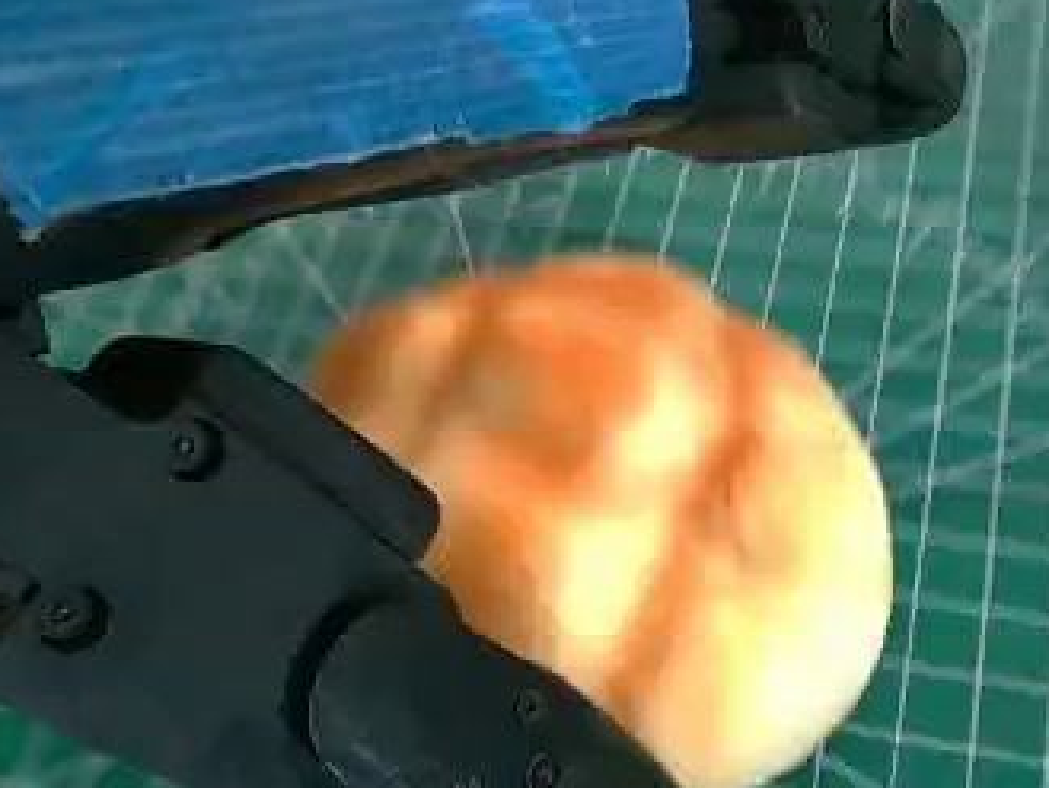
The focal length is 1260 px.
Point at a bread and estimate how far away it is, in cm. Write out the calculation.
Position in the image: (652, 473)
Edges: (496, 276), (812, 751)
Apparent size = √((812 - 496)² + (751 - 276)²) = 571 px
Real size ≈ 6.7 cm
Depth = focal length × real size / apparent size = 1260 × 6.7 / 571 = 14.8 cm
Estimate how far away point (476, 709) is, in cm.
9.5
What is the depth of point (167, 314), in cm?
20.6
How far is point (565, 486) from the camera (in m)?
0.137
